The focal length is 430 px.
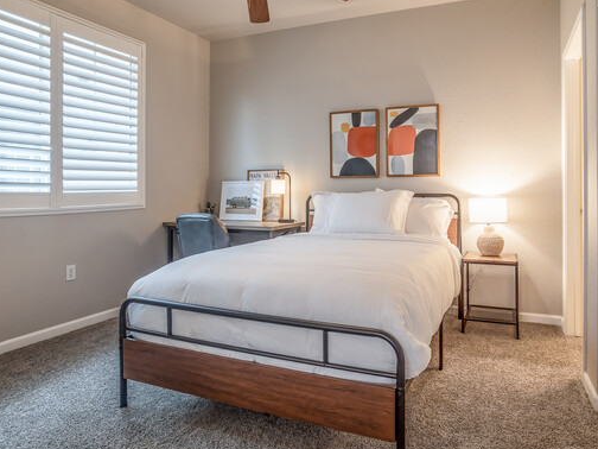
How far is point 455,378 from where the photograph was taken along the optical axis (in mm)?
2496

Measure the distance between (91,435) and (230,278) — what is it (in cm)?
94

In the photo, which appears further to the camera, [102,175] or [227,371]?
[102,175]

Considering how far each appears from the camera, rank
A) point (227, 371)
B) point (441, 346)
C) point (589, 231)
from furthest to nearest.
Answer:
1. point (441, 346)
2. point (589, 231)
3. point (227, 371)

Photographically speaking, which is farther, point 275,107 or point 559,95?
point 275,107

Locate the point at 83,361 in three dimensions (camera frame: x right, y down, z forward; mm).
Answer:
(-1412, 900, 2785)

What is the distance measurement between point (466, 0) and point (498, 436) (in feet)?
11.5

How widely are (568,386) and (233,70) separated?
13.9 feet

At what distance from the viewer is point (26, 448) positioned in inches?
71.3

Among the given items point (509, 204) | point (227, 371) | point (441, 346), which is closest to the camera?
point (227, 371)

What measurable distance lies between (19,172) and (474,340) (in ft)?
11.5

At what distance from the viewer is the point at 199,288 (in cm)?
197

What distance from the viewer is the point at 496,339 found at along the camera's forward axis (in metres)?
3.21

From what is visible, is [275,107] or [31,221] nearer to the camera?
[31,221]

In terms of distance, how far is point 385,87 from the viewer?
13.4ft

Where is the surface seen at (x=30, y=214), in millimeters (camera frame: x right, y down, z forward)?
(-1947, -71, 3112)

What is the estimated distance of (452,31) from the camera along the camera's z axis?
383 cm

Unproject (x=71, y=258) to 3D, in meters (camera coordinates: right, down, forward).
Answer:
(-1.82, 0.27, 3.43)

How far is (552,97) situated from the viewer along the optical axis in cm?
352

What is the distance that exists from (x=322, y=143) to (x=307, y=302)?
2.89 m

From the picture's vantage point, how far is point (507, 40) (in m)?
3.65

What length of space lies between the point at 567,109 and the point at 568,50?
1.39 ft

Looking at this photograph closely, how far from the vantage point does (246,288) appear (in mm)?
1867
